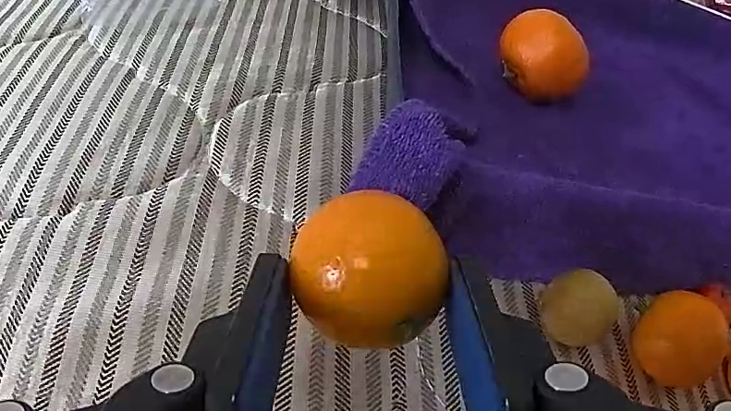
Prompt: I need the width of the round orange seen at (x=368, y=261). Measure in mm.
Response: In reality, the round orange seen at (x=368, y=261) is 31 millimeters wide.

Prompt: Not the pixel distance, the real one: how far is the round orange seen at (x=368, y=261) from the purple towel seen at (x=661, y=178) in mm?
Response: A string stretched from the round orange seen at (x=368, y=261) to the purple towel seen at (x=661, y=178) would measure 186 millimeters.

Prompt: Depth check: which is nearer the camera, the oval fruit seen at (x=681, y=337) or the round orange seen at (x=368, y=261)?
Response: Depth-wise, of the oval fruit seen at (x=681, y=337) and the round orange seen at (x=368, y=261), the nearer is the round orange.

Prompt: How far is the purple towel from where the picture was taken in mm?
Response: The purple towel lies at roughly 235 millimeters from the camera.

